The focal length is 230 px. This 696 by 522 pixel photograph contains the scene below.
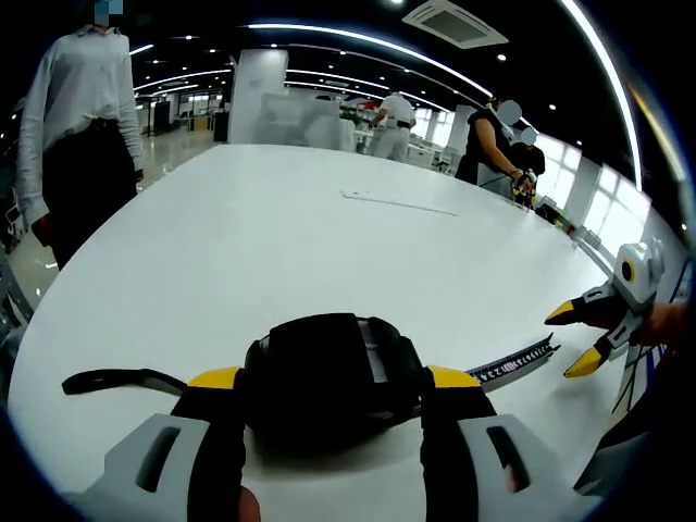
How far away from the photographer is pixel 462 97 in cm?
417.9

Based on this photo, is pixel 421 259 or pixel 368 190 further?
pixel 368 190

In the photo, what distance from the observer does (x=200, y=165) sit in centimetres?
50.4

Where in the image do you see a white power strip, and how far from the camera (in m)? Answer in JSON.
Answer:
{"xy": [397, 202], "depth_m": 0.484}

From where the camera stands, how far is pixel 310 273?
0.237m

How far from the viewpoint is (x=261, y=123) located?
3.049ft

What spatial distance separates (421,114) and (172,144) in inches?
255.33

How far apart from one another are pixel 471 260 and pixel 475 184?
119.4cm

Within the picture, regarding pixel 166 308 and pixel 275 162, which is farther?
pixel 275 162

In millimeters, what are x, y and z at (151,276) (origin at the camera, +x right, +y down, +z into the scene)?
(-201, 13, 179)

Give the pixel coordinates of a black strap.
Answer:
(114, 381)

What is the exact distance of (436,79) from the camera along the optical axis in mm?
3706

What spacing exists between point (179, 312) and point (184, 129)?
20.148 ft

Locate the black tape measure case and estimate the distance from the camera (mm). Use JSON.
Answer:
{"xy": [332, 371], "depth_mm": 70}

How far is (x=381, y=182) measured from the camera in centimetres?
60.6

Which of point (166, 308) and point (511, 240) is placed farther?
point (511, 240)

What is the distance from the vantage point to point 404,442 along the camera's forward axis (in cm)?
11.5

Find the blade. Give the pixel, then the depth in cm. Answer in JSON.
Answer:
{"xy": [513, 362], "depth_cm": 17.1}

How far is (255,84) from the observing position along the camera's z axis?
2.576 m

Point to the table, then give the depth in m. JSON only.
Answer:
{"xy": [250, 239], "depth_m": 0.265}

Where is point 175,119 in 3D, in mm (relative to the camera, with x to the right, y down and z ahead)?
(-4032, -3491, 3548)

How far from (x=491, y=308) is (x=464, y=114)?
6.796m
